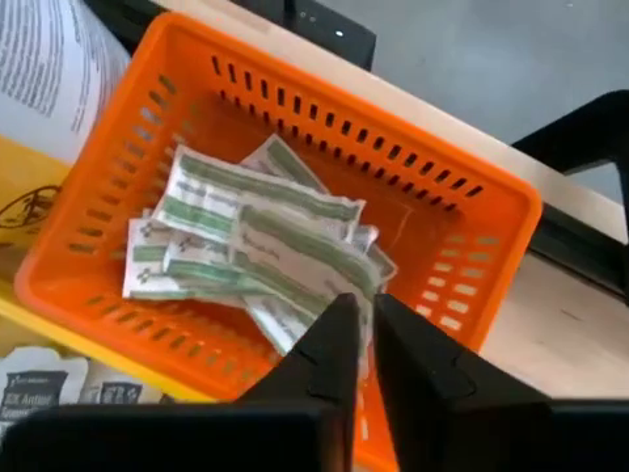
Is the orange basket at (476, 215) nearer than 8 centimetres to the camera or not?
No

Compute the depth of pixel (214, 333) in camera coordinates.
~18.0 centimetres

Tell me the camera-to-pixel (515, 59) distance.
~107.3 centimetres

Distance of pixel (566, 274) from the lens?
~20.3 centimetres

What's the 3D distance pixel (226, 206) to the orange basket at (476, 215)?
~10.2 centimetres

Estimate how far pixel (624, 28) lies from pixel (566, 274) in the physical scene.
~129.0 centimetres

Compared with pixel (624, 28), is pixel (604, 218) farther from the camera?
No

